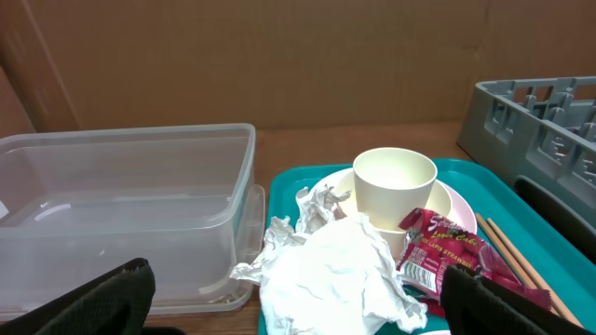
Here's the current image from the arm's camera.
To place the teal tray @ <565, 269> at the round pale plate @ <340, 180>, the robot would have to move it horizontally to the left in the image.
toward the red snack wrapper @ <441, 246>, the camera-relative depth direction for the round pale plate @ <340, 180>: closer
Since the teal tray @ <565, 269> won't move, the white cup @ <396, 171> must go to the right in the image to meet it.
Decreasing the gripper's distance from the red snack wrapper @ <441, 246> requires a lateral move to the right.
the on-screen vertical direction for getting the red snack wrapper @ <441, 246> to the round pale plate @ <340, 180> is up
